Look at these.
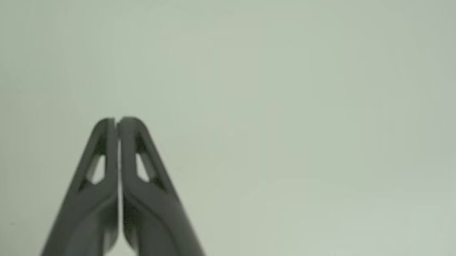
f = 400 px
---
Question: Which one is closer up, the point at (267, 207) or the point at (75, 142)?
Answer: That would be the point at (75, 142).

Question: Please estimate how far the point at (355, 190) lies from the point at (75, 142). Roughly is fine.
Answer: Roughly 0.57 m in a straight line.

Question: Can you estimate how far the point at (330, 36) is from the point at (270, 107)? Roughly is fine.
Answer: Somewhere around 0.15 m.

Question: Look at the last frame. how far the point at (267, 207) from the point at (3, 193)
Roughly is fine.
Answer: Somewhere around 0.55 m.

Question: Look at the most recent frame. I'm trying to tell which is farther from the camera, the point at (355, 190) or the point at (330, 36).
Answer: The farther one is the point at (355, 190).

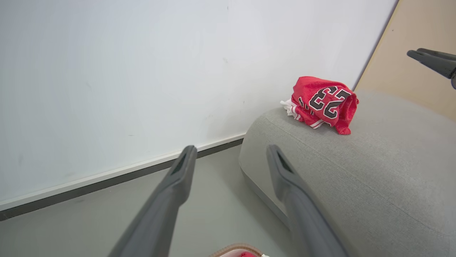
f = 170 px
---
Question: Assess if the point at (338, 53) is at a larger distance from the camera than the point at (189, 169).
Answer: Yes.

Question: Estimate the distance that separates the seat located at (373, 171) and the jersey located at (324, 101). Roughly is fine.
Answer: I get 0.19 m.

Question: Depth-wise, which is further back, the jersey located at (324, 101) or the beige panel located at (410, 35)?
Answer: I'd go with the beige panel.

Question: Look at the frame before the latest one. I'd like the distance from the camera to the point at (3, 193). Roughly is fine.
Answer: 0.75 m, roughly.

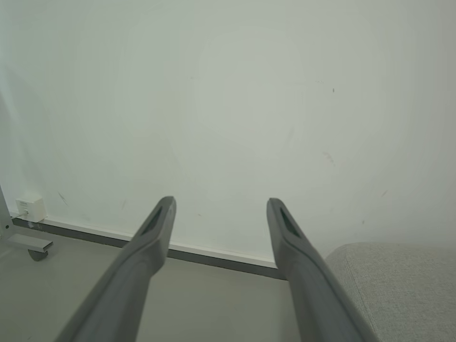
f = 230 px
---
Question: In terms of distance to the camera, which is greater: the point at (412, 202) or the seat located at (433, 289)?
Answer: It's the point at (412, 202).

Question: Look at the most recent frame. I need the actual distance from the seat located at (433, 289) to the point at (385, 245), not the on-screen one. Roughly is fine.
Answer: That's roughly 0.12 m.

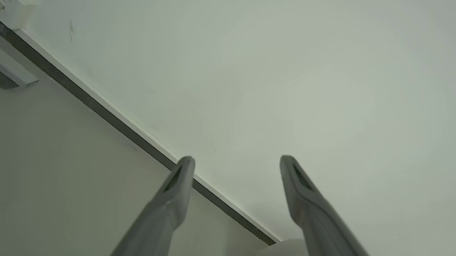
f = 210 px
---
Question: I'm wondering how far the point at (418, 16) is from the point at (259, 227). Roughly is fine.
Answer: roughly 0.89 m

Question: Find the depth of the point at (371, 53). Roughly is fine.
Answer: It's 0.56 m away.

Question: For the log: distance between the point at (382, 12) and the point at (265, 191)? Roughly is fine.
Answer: approx 0.66 m

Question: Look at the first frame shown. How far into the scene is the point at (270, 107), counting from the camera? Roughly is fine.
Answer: Roughly 0.76 m.

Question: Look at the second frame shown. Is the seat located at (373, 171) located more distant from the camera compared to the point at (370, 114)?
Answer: No.

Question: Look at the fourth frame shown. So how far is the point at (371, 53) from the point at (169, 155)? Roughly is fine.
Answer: approx 0.68 m

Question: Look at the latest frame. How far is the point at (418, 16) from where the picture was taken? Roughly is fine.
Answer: Maybe 0.51 m.

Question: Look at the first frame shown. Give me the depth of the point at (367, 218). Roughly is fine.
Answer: Its depth is about 0.98 m.

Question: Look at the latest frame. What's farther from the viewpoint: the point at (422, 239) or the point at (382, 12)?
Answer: It's the point at (422, 239).

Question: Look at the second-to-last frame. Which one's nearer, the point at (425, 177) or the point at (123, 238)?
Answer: That's the point at (425, 177).

